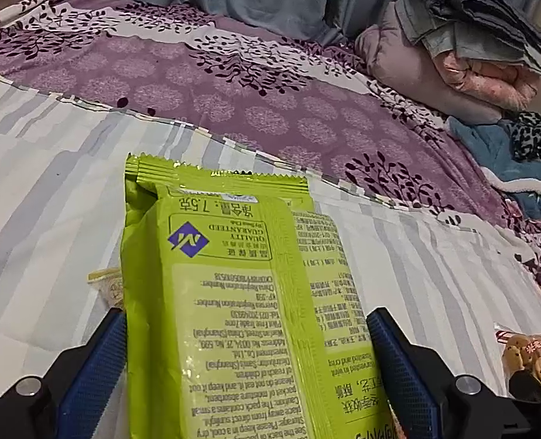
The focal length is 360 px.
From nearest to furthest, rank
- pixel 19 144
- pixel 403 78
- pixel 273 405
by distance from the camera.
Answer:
pixel 273 405, pixel 19 144, pixel 403 78

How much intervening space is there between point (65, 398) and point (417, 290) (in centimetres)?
41.6

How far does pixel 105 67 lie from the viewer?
67.0 cm

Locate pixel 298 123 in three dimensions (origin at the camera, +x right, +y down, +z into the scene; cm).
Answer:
(6.1, -20.7, 75.9)

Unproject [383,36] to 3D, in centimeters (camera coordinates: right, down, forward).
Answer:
(43.1, -67.6, 117.2)

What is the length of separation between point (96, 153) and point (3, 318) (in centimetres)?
30.9

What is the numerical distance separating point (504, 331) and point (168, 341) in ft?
1.613

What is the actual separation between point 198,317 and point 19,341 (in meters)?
0.217

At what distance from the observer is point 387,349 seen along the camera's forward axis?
98mm

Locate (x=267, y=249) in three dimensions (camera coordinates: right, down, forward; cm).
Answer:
(-0.1, 0.9, 11.2)

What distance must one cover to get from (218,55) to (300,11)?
498 millimetres

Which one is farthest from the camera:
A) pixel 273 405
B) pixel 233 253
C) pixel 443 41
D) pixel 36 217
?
pixel 443 41

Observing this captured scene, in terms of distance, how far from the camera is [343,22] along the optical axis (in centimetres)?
120.6

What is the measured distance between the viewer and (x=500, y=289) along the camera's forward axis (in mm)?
487

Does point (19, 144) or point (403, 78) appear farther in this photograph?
point (403, 78)

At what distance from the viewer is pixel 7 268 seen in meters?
0.247

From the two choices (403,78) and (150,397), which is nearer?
(150,397)

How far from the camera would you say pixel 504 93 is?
1042 mm

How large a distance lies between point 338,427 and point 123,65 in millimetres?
805

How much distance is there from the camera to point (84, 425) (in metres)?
0.069

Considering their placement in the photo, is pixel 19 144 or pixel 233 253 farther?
pixel 19 144

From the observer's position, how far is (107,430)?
0.193 metres

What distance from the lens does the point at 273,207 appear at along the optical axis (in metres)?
0.127
